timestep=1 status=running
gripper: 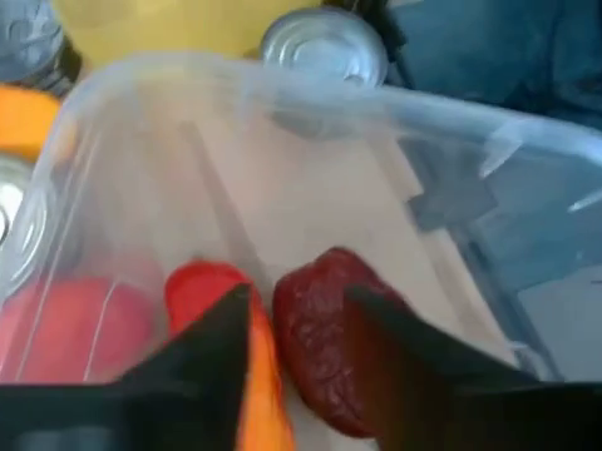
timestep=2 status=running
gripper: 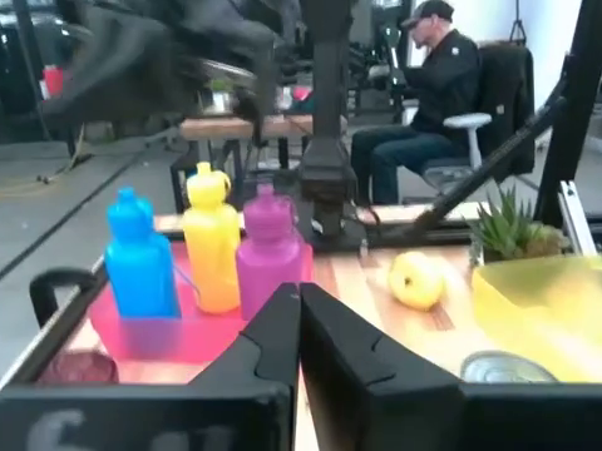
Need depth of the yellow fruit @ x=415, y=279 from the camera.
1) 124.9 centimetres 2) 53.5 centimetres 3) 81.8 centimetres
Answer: 2) 53.5 centimetres
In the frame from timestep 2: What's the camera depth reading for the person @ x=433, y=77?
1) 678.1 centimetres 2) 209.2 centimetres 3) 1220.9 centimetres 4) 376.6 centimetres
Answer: 2) 209.2 centimetres
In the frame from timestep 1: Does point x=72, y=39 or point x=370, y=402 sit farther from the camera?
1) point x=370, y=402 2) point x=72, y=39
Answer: 2) point x=72, y=39
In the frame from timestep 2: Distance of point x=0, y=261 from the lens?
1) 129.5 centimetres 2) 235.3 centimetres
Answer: 2) 235.3 centimetres
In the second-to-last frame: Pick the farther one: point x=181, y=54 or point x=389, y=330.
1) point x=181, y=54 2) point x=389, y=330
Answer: 1) point x=181, y=54
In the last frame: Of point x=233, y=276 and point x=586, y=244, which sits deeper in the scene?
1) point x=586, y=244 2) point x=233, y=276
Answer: 1) point x=586, y=244
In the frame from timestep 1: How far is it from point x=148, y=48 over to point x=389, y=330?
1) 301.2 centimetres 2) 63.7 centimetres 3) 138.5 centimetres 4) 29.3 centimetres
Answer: 4) 29.3 centimetres
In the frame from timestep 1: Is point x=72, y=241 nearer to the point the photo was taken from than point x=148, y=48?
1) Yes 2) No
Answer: 1) Yes
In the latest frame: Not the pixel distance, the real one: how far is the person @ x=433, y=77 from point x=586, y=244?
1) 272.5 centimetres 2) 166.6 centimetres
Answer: 2) 166.6 centimetres
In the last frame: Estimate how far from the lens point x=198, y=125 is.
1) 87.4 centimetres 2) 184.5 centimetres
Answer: 2) 184.5 centimetres
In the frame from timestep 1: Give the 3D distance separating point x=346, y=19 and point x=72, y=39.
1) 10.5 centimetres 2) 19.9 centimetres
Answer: 2) 19.9 centimetres
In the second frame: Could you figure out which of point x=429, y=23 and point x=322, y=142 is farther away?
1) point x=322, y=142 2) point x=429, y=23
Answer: 2) point x=429, y=23
